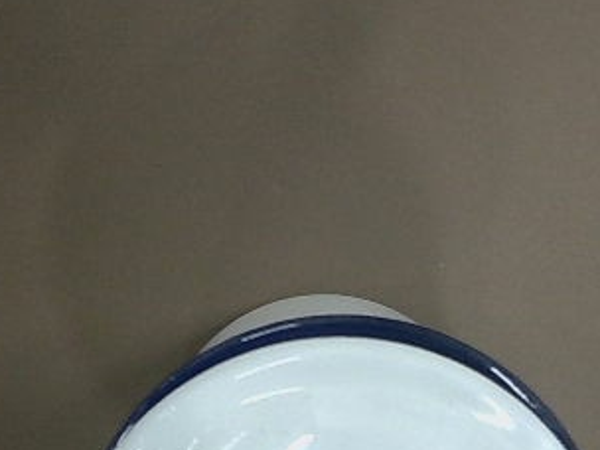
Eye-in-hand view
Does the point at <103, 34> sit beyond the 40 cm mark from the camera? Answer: no
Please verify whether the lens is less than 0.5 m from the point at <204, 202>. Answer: yes
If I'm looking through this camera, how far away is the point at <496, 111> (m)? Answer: 0.29 m
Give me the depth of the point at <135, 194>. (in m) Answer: 0.29 m
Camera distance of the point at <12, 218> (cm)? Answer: 28 cm
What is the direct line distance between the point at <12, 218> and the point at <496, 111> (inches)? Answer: 6 in
